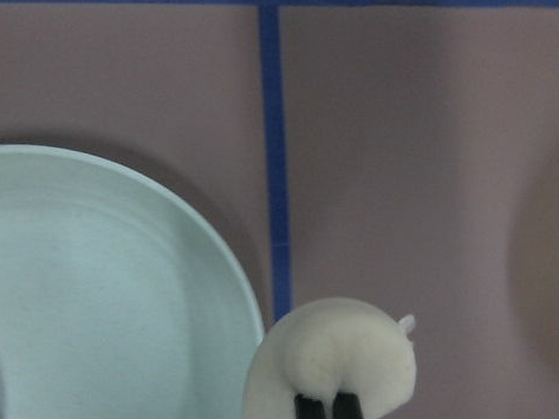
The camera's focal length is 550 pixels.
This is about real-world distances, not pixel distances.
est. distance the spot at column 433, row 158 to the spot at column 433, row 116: 0.02 m
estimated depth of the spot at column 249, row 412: 0.17 m
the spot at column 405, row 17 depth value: 0.27 m
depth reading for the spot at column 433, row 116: 0.28 m
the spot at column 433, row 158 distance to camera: 0.28 m
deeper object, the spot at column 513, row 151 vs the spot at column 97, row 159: The spot at column 513, row 151
